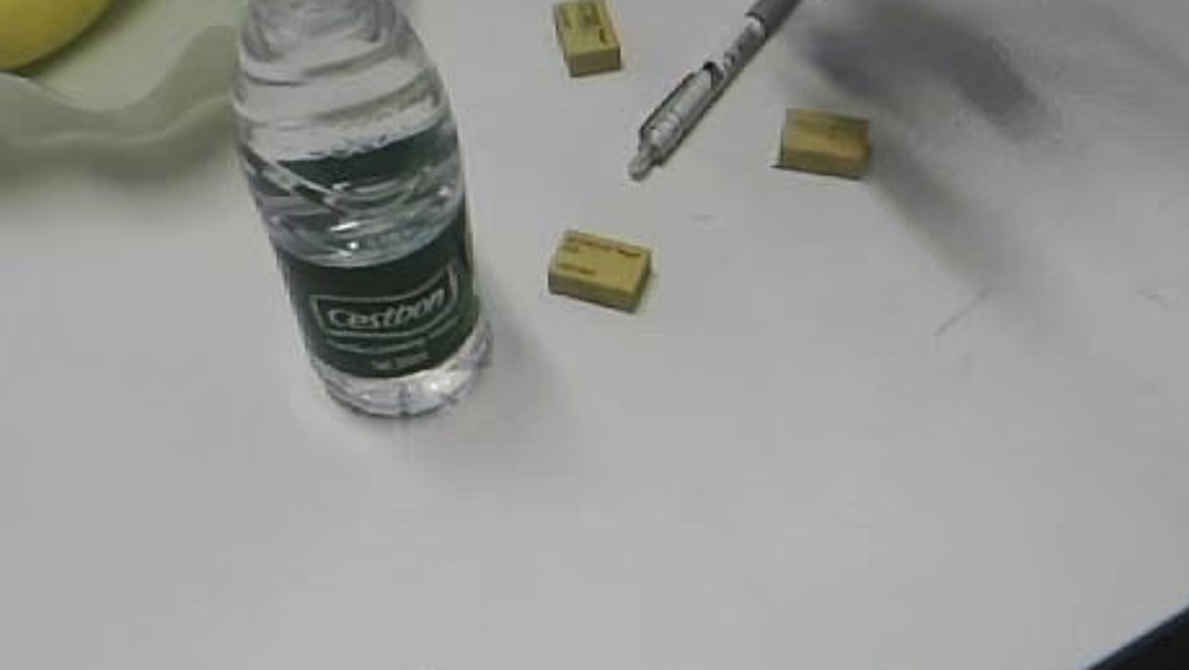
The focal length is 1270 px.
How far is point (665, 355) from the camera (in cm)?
42.8
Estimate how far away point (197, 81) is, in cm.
46.1
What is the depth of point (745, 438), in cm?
40.9
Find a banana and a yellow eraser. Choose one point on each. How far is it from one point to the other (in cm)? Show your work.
Banana: pixel (3, 16), depth ~ 48.3 cm
Yellow eraser: pixel (595, 267), depth ~ 43.6 cm
Gap across the image ~ 24.5 cm
Depth gap = 48.3 - 43.6 = 4.7 cm
Straight-line distance = sqrt(gap across the image**2 + depth gap**2) = sqrt(24.5**2 + 4.7**2) = 24.9 cm
